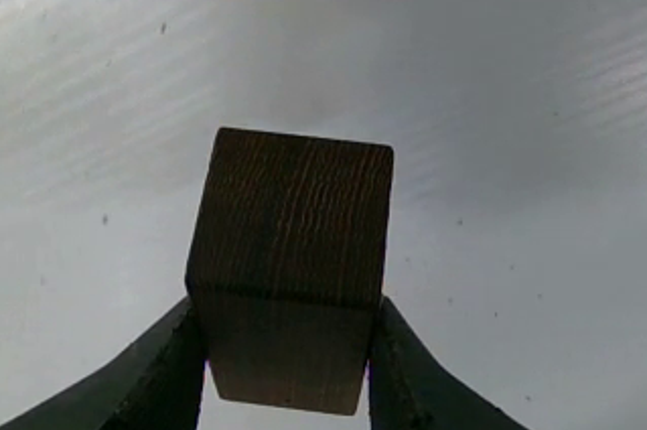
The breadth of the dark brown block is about 3.0 centimeters.
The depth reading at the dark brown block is 12.3 centimeters.
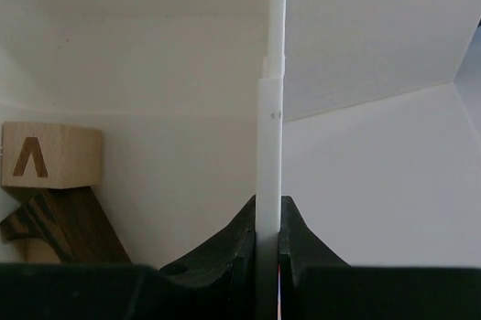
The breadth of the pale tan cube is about 3.1 centimeters.
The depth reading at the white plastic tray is 10.2 centimeters.
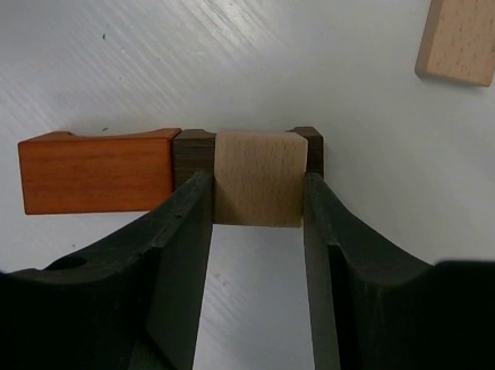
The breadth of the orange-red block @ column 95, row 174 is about 3.0 centimeters.
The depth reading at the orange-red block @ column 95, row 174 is 17.3 centimeters.
